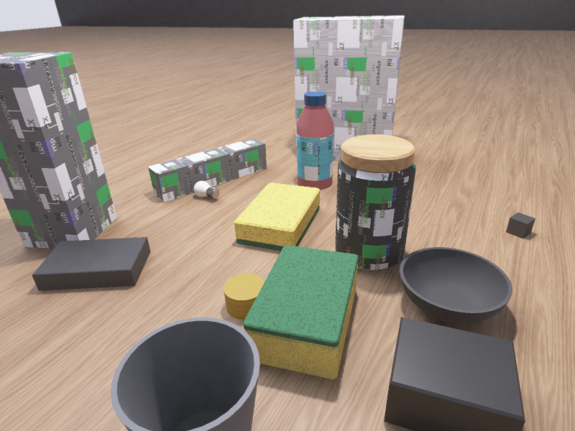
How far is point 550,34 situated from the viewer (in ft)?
7.386

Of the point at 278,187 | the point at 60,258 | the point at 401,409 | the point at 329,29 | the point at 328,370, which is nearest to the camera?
the point at 401,409

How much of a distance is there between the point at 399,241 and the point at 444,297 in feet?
0.215

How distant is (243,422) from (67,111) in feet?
1.214

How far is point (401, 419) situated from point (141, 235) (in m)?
0.354

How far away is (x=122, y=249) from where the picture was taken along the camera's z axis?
41.8 cm

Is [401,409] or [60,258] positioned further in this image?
[60,258]

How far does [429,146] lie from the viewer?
2.374 ft

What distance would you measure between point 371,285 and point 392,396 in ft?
0.479

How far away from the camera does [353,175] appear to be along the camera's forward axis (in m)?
0.362

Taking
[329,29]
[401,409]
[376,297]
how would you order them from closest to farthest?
[401,409] < [376,297] < [329,29]

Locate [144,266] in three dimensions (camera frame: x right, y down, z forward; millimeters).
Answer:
(-153, 54, 426)

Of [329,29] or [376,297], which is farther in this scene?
[329,29]

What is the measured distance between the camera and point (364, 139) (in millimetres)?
388

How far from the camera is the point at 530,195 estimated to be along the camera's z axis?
1.782 ft

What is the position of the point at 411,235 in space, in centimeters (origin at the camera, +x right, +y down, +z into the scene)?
(14.5, 2.3, 46.4)

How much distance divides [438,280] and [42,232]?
431mm

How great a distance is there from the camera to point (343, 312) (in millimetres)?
298

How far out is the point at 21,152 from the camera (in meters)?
0.403

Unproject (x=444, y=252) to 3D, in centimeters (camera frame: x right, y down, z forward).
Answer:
(15.1, 3.6, 38.3)

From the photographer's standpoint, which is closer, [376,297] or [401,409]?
[401,409]

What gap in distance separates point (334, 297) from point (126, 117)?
0.834 m

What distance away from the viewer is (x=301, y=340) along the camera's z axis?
0.924 feet
